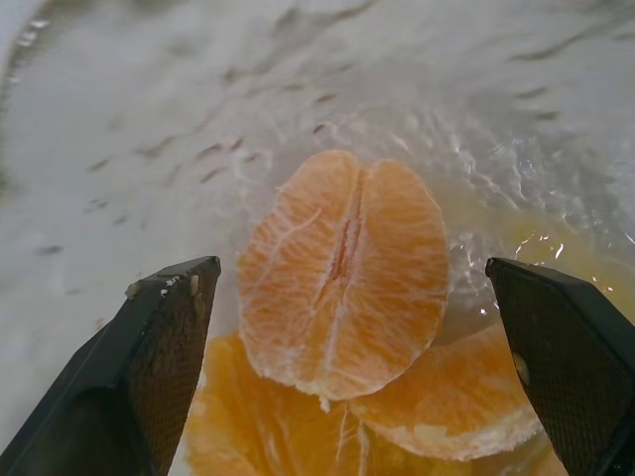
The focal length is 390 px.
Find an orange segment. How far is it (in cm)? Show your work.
Location: (342, 268)
Edge pixels: (321, 395), (363, 164)
Size in pixels = √((363 - 321)² + (395 - 164)²) = 235 px
Actual size ≈ 6.0 cm
Depth = focal length · actual size / size in pixels = 390 · 6.0 / 235 = 10.0 cm
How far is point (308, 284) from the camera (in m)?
0.10
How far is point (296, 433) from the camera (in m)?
0.11
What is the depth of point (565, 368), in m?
0.07
